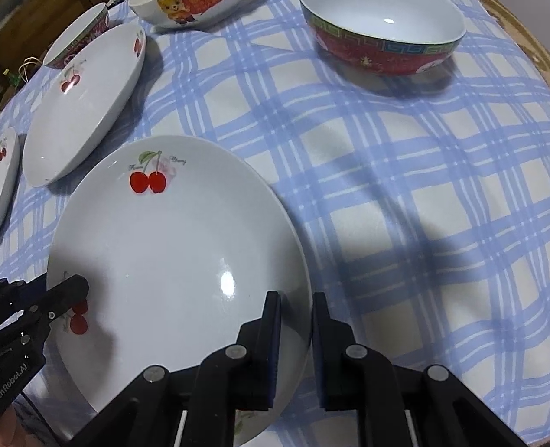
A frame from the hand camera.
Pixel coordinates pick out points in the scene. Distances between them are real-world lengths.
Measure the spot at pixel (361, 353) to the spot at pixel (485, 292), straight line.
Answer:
94 mm
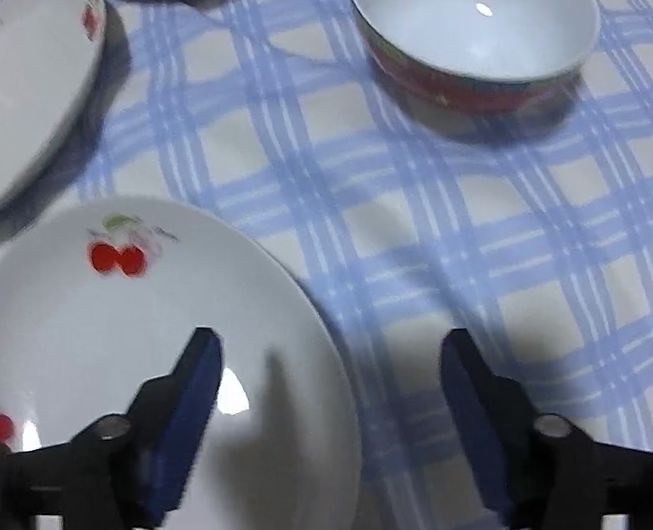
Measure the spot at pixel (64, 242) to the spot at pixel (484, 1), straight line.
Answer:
234 mm
